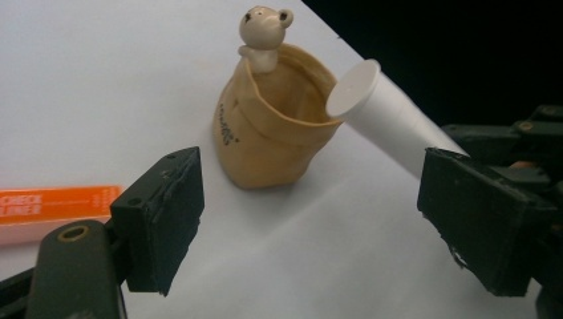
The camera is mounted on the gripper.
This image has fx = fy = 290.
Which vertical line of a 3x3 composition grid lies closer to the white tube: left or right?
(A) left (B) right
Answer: B
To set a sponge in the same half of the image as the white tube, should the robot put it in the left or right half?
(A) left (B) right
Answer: B
